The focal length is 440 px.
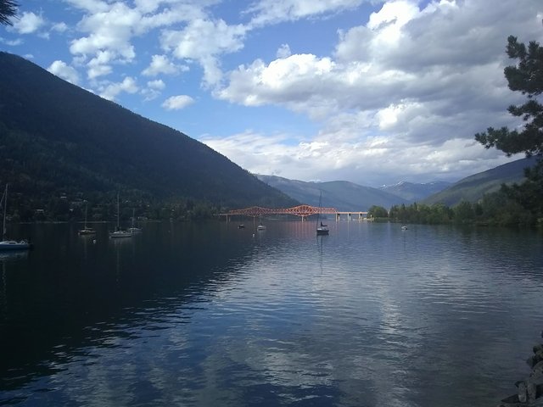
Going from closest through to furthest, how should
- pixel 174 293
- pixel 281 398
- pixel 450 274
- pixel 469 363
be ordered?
pixel 281 398, pixel 469 363, pixel 174 293, pixel 450 274

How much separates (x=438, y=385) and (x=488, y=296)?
2650 centimetres

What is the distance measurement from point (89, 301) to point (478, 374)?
33490 mm

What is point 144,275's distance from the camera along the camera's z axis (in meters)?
58.4

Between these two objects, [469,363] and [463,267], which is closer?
[469,363]

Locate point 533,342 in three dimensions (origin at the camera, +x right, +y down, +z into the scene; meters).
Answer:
(16.95, 8.98, 28.64)

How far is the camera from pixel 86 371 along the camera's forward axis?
23.5m

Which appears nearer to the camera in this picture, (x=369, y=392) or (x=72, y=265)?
(x=369, y=392)

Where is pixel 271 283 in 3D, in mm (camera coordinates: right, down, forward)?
(-50, 9511, 52469)

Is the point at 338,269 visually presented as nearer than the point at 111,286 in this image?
No

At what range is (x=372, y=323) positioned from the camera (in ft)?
111

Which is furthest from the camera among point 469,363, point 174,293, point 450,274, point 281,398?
point 450,274

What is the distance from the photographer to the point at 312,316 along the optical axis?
3584 centimetres

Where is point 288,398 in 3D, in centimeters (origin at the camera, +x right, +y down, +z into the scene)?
(76, 894, 2022)

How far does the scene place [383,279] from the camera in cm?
5581

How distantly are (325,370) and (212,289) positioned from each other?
26.2 metres

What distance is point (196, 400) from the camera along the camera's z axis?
784 inches

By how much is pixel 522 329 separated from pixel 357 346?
13250 mm

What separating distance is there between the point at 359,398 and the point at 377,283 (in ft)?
109

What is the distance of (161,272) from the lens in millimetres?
61281

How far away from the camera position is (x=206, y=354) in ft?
86.9

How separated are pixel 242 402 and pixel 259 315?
1641 cm

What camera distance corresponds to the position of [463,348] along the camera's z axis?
27.5 meters
